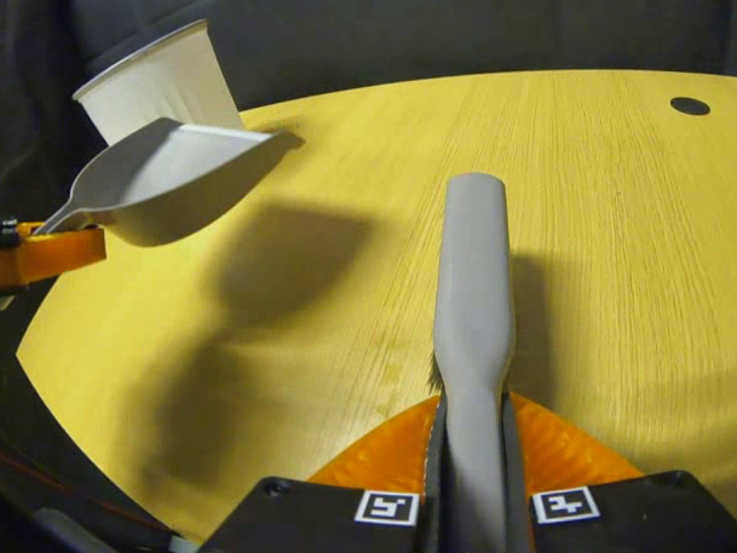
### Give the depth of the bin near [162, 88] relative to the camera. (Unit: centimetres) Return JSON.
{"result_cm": 34}

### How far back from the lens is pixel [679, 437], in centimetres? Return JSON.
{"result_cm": 13}

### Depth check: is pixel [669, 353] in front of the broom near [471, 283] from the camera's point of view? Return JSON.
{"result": false}

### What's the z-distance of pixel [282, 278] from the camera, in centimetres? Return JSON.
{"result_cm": 31}

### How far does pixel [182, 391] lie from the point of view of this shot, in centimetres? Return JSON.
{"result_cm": 27}

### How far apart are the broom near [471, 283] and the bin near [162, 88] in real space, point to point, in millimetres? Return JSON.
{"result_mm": 418}

